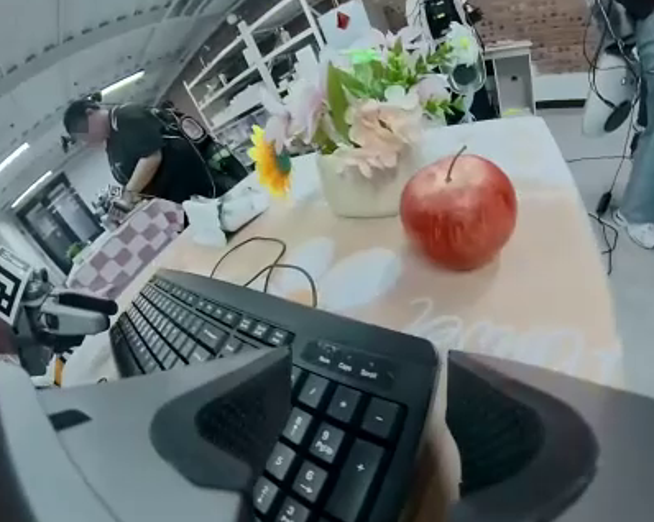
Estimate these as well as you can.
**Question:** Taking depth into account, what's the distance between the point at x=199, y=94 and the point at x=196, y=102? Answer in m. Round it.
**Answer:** 0.16 m

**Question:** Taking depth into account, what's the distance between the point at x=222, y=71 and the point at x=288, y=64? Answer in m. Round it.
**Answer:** 1.41 m

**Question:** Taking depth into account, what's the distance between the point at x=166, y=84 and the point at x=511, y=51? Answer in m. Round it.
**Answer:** 6.75 m

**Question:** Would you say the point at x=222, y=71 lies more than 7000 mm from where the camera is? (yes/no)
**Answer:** no

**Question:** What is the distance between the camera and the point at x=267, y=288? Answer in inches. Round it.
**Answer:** 10 in

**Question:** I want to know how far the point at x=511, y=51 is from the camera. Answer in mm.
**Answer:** 1253 mm

